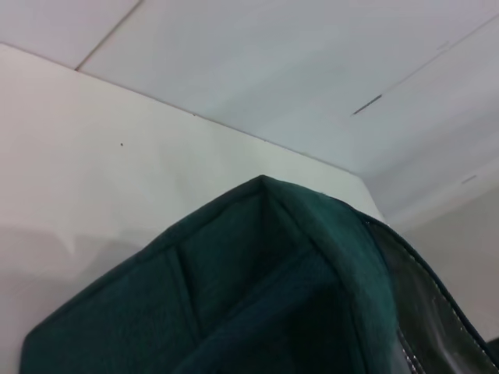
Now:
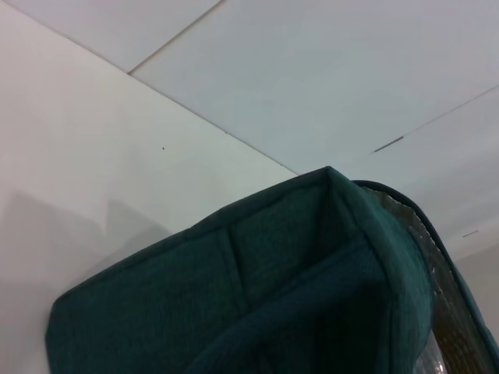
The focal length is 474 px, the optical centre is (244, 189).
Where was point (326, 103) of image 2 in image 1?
[293, 72]
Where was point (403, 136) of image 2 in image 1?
[381, 95]
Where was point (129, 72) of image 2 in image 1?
[76, 68]
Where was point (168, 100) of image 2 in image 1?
[124, 90]
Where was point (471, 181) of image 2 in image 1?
[461, 129]
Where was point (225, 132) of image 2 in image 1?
[193, 114]
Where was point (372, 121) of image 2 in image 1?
[346, 85]
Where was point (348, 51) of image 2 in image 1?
[307, 17]
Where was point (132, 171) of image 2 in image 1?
[87, 174]
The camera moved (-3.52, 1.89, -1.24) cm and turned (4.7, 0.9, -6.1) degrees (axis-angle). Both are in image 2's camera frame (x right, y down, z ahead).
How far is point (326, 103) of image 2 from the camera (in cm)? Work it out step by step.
In image 1: (293, 72)
Lens distortion: small
Without the rotation = (293, 72) rotated by (-4.7, -0.9, 6.1) degrees = (295, 118)
Parallax in x = 295 − 326 = -31 px
Pixels from centre = 295 − 244 = 51 px
Depth = (focal length × move right − pixels from centre × move ahead) ÷ parallax = (474 × (-3.52) − 51 × (-1.24)) ÷ (-31) = (-1668.48 − (-63.24)) ÷ (-31) = -1605.24 ÷ (-31) = 51.8 cm
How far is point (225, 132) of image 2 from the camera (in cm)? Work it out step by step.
In image 1: (193, 114)
Lens distortion: small
Without the rotation = (193, 114) rotated by (-4.7, -0.9, 6.1) degrees = (192, 148)
Parallax in x = 192 − 225 = -33 px
Pixels from centre = 192 − 244 = -52 px
Depth = (focal length × move right − pixels from centre × move ahead) ÷ parallax = (474 × (-3.52) − (-52) × (-1.24)) ÷ (-33) = (-1668.48 − 64.48) ÷ (-33) = -1732.96 ÷ (-33) = 52.5 cm
